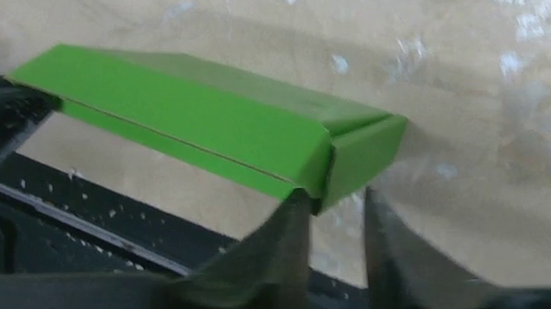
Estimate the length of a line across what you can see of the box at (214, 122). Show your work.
Real size ≈ 14.6 cm
Endpoints: (20, 66), (379, 171)
Size in pixels = √((379 − 20)² + (171 − 66)²) = 374 px
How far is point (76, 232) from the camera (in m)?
0.320
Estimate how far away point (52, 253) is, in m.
0.327
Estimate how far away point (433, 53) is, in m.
0.208
